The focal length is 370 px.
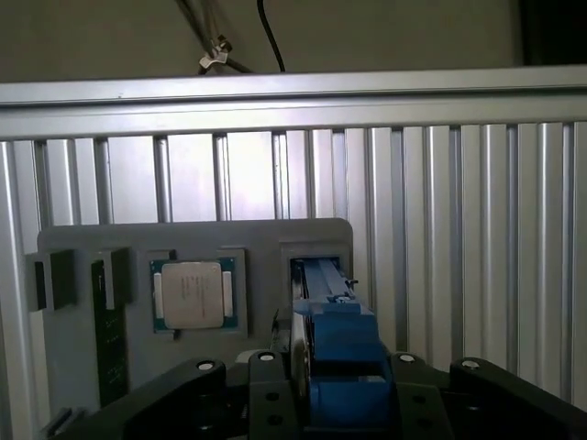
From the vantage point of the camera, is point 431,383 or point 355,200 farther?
point 355,200

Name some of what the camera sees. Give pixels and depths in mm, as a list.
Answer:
- small square chip [196, 294]: 228 mm
- disk [334, 321]: 117 mm

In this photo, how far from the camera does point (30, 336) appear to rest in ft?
0.799

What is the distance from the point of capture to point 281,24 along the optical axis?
1.014 metres

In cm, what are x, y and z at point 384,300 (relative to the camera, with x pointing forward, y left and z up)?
(25.1, -6.3, -5.2)

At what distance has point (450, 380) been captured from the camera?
0.367 ft

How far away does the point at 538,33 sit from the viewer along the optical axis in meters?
0.979

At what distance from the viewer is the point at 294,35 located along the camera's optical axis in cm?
101.8

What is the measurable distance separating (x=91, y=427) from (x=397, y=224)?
21.3 centimetres

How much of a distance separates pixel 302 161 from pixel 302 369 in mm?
161

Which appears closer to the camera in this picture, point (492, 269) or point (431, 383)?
point (431, 383)

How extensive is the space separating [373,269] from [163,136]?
0.560 feet

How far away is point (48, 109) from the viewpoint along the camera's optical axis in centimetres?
24.3

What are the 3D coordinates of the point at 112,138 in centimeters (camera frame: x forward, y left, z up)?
(24.4, 12.2, 5.8)

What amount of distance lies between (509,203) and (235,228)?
0.192 metres

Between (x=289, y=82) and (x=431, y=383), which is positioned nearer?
(x=431, y=383)

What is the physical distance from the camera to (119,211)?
0.244 metres

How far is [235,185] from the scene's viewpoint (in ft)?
0.810
